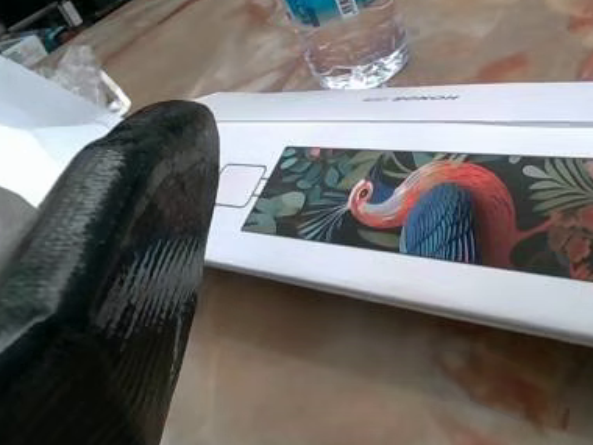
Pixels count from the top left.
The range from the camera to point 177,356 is 83 millimeters.
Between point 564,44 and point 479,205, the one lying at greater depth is point 564,44.
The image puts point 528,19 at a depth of 271 millimeters.
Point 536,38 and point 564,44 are 15 millimeters apart.
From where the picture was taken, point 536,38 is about 254 millimeters away.
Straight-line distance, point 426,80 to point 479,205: 125 millimeters.
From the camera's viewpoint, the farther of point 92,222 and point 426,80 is point 426,80.
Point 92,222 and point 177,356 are 26 millimeters apart.
